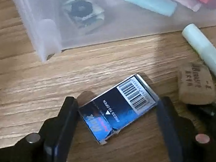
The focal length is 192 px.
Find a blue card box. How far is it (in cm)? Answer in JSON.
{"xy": [118, 112], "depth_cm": 12.0}
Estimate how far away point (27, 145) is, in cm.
6.8
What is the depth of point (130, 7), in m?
0.132
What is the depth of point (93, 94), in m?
0.135
